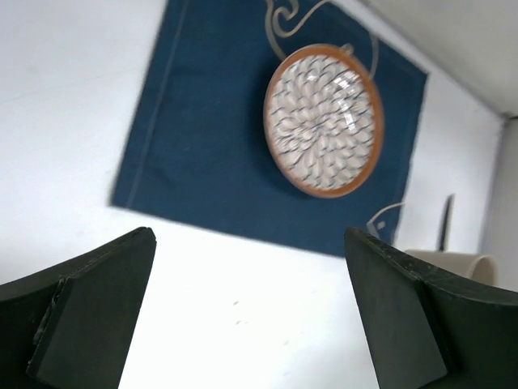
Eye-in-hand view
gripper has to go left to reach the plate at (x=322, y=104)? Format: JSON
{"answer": false}
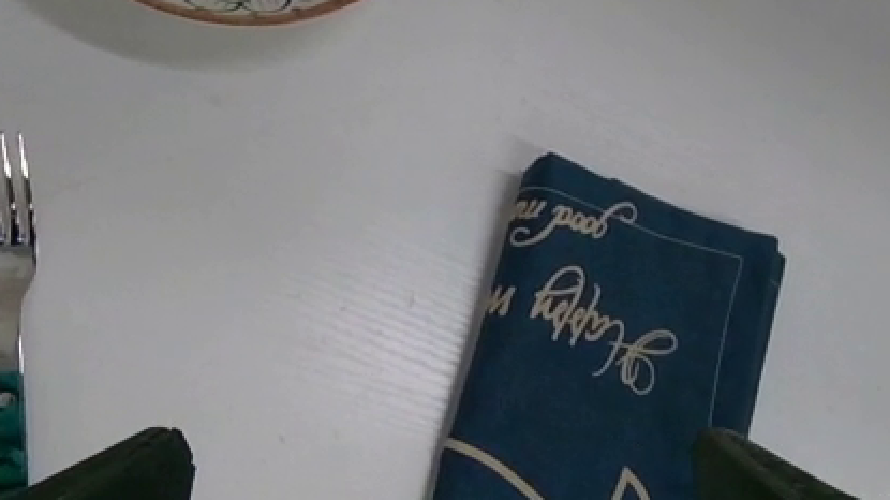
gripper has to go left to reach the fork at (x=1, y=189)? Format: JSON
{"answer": true}
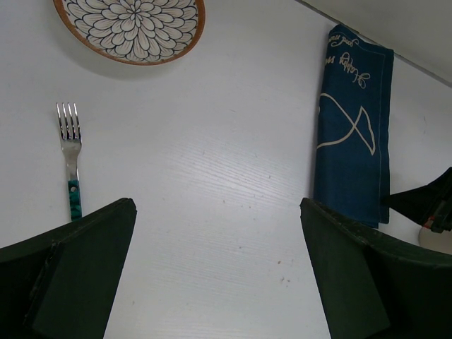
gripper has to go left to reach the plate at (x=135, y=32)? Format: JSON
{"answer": true}
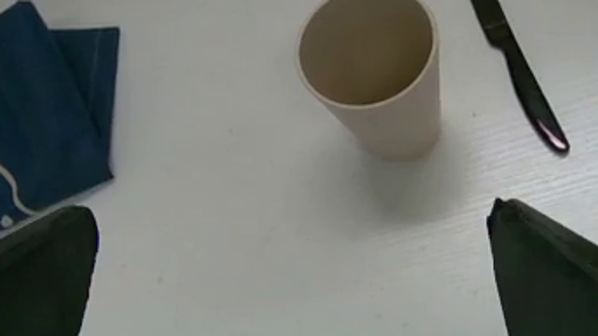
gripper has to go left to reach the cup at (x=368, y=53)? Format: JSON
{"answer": false}
